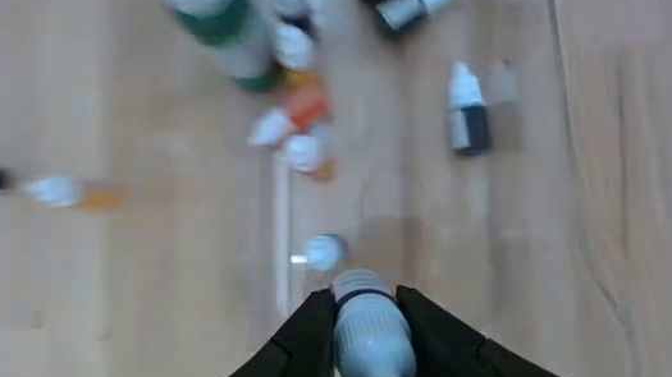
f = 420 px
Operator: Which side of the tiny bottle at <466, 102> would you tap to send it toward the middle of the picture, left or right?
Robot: Right.
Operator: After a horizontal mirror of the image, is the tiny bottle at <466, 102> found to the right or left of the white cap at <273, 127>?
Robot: Left.
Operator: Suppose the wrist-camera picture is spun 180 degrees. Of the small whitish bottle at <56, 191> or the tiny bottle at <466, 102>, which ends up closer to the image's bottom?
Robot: The tiny bottle.
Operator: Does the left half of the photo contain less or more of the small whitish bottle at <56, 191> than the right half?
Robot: More.
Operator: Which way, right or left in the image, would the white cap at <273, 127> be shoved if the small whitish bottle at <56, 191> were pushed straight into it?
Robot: Right.
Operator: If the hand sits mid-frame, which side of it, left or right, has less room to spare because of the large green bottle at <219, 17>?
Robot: Left.
